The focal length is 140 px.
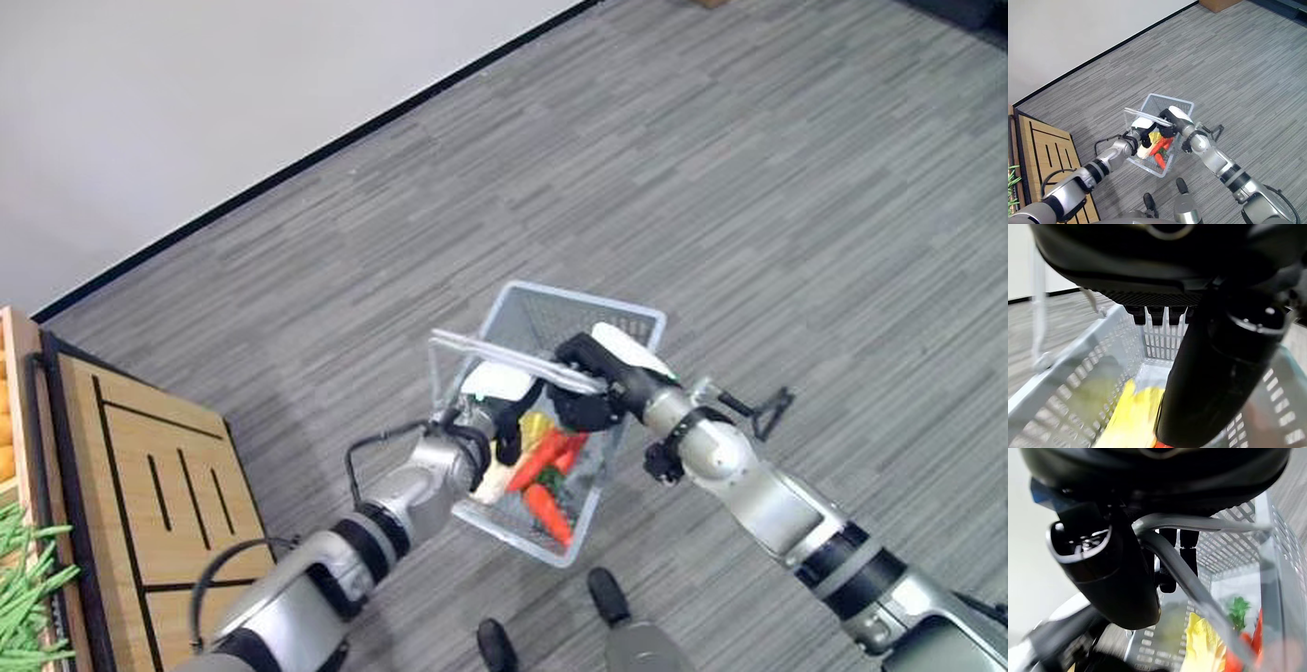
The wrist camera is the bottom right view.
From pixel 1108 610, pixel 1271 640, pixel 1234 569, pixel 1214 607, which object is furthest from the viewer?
pixel 1234 569

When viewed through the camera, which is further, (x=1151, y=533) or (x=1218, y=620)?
(x=1218, y=620)

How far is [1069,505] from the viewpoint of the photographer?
4.9 centimetres

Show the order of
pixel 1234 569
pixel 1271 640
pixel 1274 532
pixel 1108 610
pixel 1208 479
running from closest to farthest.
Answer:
pixel 1208 479
pixel 1108 610
pixel 1271 640
pixel 1274 532
pixel 1234 569

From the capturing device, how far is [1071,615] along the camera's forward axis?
134 mm

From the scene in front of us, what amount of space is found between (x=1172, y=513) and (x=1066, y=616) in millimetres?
137

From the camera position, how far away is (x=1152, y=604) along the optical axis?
0.08 metres

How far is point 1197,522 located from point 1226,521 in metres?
0.04

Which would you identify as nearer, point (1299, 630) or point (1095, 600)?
point (1095, 600)

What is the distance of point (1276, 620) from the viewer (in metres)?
0.12

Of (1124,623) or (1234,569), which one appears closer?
(1124,623)

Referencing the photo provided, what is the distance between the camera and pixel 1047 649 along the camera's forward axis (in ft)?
0.39

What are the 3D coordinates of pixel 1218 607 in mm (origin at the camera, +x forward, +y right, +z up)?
(97, 43, -30)

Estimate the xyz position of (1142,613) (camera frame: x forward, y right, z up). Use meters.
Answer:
(0.078, -0.008, -0.027)

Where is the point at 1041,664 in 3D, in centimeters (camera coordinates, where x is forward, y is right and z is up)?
(11.3, -9.5, -8.2)

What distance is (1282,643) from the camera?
11.0cm

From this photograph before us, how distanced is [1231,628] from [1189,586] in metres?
0.06

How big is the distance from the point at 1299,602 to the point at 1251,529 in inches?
3.53

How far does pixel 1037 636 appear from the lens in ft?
0.41

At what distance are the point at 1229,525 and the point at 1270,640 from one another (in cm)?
10.3

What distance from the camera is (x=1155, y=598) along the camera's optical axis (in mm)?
82

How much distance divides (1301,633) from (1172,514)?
0.541 feet

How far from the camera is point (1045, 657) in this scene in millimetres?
115
